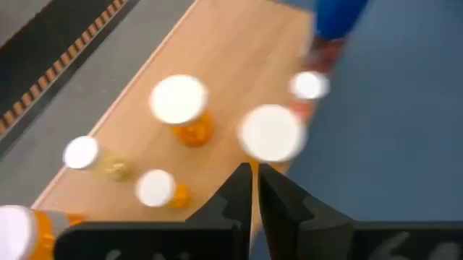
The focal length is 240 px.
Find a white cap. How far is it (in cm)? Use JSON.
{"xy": [179, 94], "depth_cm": 18.8}
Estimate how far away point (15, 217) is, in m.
0.16
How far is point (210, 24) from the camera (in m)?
0.30
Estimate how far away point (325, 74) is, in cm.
24.8
